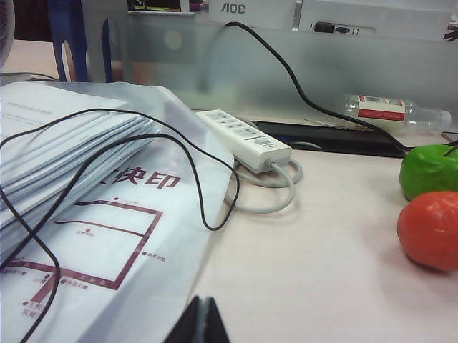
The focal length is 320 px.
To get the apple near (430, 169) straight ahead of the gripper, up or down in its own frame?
down
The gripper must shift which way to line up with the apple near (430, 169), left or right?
right
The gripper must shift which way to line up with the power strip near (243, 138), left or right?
right
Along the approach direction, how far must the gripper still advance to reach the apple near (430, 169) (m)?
~0.273 metres
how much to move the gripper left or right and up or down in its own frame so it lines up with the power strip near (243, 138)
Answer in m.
right 0.018 metres; down 0.103 metres
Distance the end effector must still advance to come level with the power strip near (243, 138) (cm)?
~36.6 centimetres
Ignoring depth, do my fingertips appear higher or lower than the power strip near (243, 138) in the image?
lower
